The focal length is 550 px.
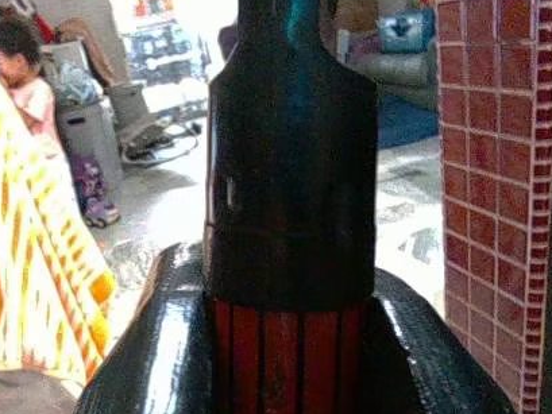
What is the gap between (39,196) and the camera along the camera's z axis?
3.838 feet

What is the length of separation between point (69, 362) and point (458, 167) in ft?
2.856

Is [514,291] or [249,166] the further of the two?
[514,291]

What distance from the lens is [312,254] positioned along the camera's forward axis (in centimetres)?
6.5

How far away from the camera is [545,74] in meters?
0.543

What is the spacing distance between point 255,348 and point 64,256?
1220mm

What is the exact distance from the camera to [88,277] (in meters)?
1.247

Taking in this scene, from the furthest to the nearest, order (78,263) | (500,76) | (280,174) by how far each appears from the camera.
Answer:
1. (78,263)
2. (500,76)
3. (280,174)

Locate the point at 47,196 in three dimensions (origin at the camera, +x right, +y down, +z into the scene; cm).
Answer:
(-51.2, -2.3, 119.3)

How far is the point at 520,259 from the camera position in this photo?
0.615 m

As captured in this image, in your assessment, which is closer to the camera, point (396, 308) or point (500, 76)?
point (396, 308)

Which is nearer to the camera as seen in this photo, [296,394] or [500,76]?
[296,394]

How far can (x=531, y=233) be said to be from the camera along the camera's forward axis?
0.594 metres

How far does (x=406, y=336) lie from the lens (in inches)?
2.54

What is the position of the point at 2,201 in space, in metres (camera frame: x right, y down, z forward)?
(-0.553, -0.011, 1.064)

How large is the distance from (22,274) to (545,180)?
0.951 meters

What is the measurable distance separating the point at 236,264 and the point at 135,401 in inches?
0.79

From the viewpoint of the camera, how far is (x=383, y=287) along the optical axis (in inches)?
2.90

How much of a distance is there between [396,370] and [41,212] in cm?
121.6

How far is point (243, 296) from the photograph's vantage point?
0.066m

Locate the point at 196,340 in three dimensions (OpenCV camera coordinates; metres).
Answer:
(-0.009, 0.015, 0.061)

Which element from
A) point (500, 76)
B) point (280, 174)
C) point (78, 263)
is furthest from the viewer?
point (78, 263)
